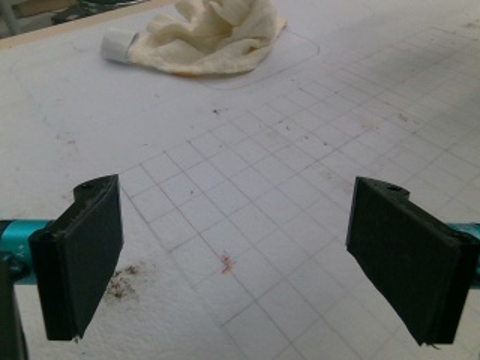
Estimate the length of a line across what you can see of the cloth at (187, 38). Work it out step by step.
Actual size ≈ 17.4 cm
Endpoints: (104, 38), (276, 38)
Size in the image = 276 − 104 = 172 px
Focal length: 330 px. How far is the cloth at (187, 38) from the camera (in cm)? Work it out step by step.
Distance from the camera = focal length × actual size / size in the image = 330 × 17.4 / 172 = 33.4 cm
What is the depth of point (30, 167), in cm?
22.5
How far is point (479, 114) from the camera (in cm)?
25.6
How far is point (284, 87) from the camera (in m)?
0.293
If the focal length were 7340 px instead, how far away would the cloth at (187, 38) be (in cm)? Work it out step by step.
Distance from the camera = focal length × actual size / size in the image = 7340 × 17.4 / 172 = 742.5 cm
